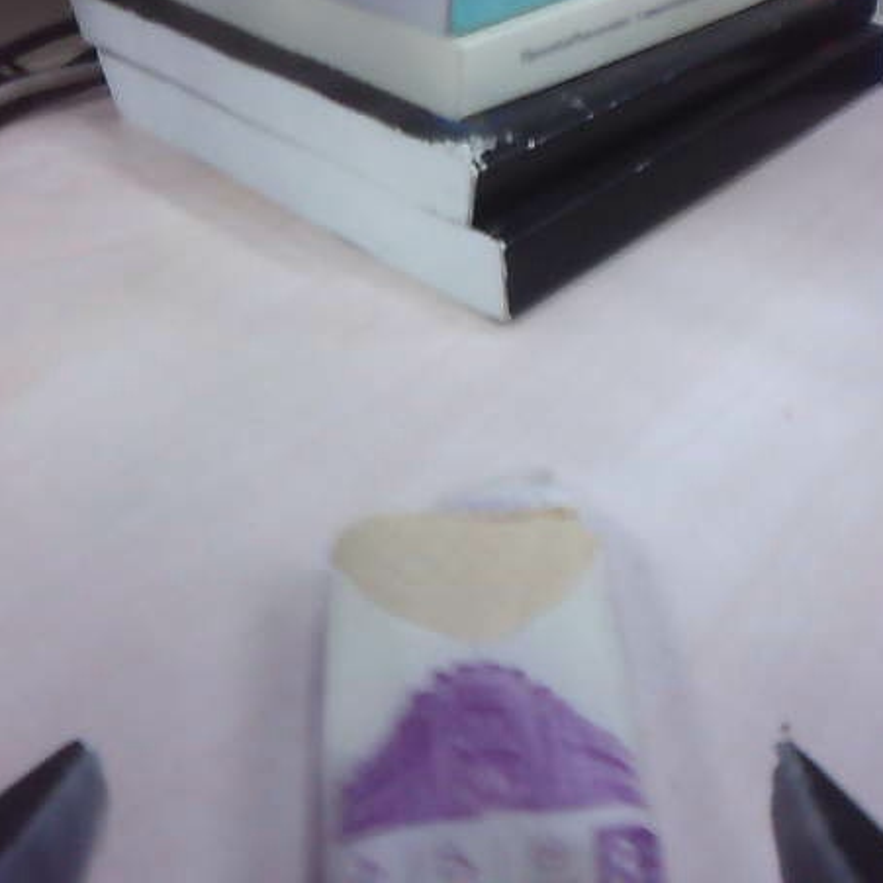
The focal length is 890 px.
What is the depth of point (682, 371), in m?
0.257
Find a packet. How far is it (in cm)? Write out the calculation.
Location: (486, 719)
Edge pixels: (322, 692), (631, 692)
Apparent span = 631 - 322 = 309 px
True span ≈ 5.2 cm
Distance from the camera = focal length * true span / apparent span = 890 * 5.2 / 309 = 15.0 cm
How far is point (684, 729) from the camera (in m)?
0.173
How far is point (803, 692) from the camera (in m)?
0.180
